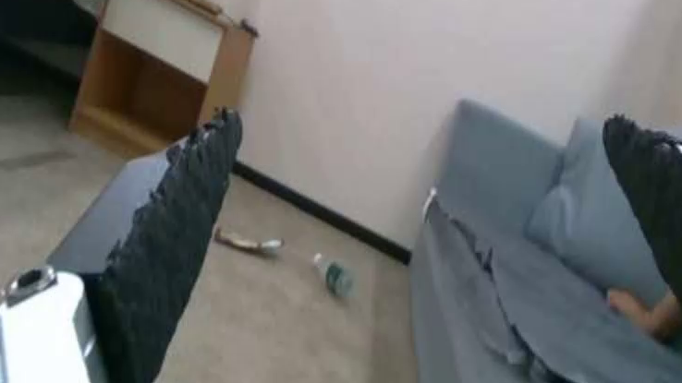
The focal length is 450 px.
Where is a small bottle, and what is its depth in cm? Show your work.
Position in the image: (337, 278)
Opposite edges: (315, 256), (349, 291)
Size in pixels = √((349 − 315)² + (291 − 256)²) = 49 px
Real size ≈ 15.7 cm
Depth = focal length × real size ÷ size in pixels = 450 × 15.7 ÷ 49 = 144.2 cm
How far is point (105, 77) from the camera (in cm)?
155.3
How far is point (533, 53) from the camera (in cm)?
190.6
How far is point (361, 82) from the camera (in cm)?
190.4
